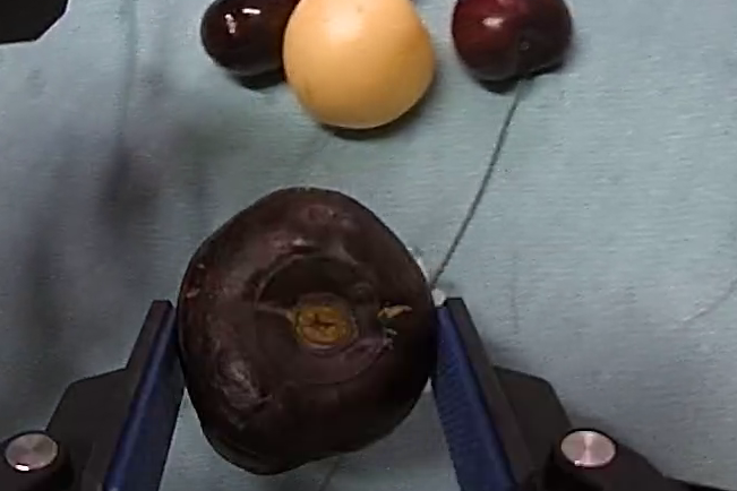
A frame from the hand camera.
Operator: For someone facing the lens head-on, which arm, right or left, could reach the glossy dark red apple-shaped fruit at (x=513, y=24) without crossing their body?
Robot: Left.
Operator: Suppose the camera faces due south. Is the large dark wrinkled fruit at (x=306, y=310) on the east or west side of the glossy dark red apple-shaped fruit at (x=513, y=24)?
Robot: East.
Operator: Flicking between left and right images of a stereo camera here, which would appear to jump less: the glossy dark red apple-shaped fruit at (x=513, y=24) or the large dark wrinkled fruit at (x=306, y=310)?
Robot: The glossy dark red apple-shaped fruit.
